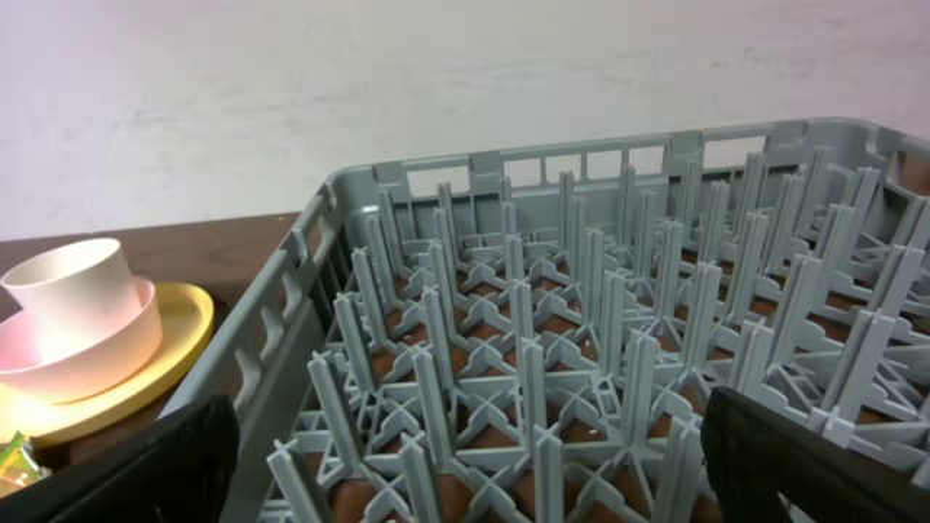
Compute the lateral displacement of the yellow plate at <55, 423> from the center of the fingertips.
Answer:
It comes to 28.7 centimetres to the left.
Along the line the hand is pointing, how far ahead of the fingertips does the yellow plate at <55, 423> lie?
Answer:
It's 17.7 centimetres.
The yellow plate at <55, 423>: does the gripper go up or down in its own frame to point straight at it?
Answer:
Move down.
